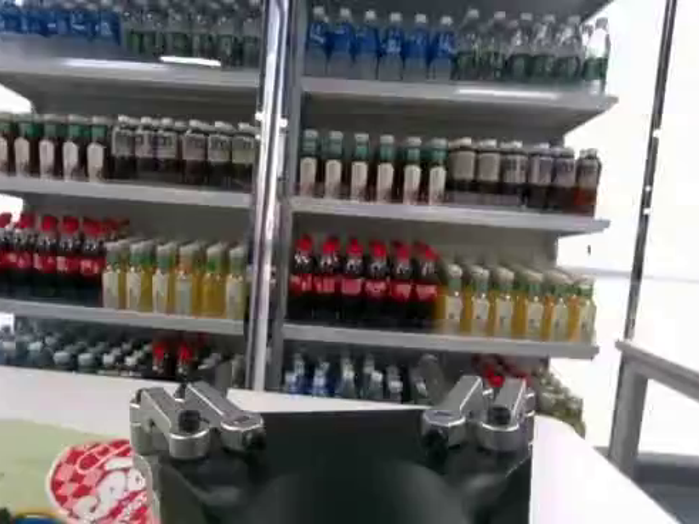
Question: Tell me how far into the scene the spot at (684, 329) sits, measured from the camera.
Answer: 77.4 in

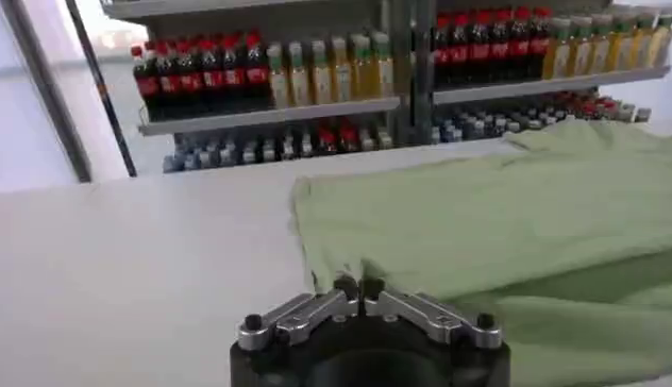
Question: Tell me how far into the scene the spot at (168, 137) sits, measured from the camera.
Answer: 63.2 in

